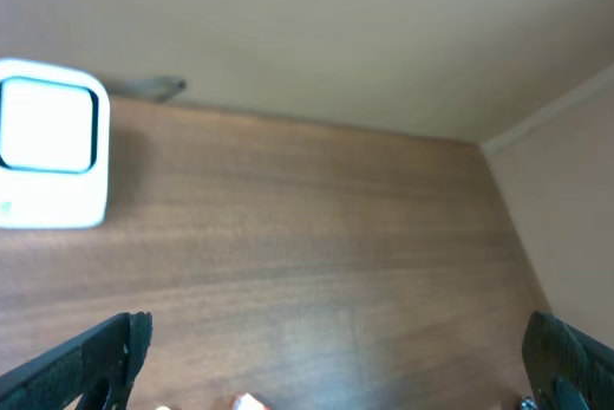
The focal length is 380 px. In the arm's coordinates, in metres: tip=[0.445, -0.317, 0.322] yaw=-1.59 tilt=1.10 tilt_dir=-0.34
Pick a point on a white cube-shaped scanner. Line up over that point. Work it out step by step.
White cube-shaped scanner: pixel (43, 106)
Spot straight below the gripper: (132, 401)
Gap right in the image ~ -0.138 m
Gap up in the image ~ 0.209 m
Image right, in the arm's axes = (cos(yaw), sin(yaw)) = (cos(-1.59), sin(-1.59)) = (-0.019, -1.000)
Image up, in the arm's axes = (-sin(yaw), cos(yaw)) = (1.000, -0.019)
Move = gap right * image right + gap up * image up = -0.138 * (-0.019, -1.000) + 0.209 * (1.000, -0.019) = (0.212, 0.134) m
Target = tip + move = (0.445, -0.317) + (0.212, 0.134) = (0.657, -0.183) m
Length of the move = sqrt(0.212**2 + 0.134**2) = 0.251 m
Lined up already (within 0.02 m)? 0.251 >= 0.02, so no
